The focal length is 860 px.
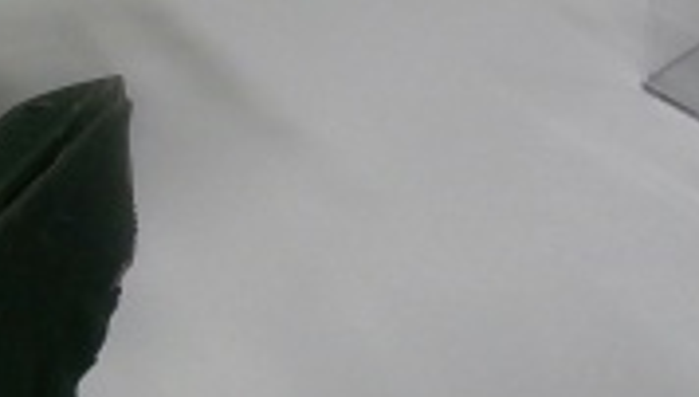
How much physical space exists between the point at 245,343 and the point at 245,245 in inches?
1.70

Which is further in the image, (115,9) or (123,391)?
(115,9)

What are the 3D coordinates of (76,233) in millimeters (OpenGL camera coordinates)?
(-24, -3, -75)

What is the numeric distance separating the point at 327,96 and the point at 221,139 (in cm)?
5.0

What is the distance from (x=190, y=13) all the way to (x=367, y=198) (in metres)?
0.176

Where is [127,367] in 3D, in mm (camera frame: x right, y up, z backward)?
(-71, -53, -284)

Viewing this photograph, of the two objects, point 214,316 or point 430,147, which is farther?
point 430,147

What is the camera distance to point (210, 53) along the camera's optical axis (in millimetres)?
412

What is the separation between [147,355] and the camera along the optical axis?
287mm

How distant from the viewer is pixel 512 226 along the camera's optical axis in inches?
12.03

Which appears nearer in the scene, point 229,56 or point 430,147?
point 430,147

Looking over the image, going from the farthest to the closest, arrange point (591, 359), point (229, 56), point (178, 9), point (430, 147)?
point (178, 9) > point (229, 56) > point (430, 147) > point (591, 359)

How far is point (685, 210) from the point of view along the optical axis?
30.0cm

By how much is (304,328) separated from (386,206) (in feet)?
0.194

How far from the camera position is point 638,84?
353 millimetres

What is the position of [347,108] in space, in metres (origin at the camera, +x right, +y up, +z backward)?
(-0.001, 0.039, -0.366)

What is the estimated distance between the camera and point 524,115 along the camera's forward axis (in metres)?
0.349

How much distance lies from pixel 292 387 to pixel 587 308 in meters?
0.096

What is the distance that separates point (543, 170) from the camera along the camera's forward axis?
32.3 centimetres

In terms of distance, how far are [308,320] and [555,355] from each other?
0.080 metres

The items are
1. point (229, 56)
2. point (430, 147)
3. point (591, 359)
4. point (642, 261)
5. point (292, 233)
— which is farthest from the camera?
point (229, 56)

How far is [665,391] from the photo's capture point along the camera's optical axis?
0.826ft

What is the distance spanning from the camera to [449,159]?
1.098 ft
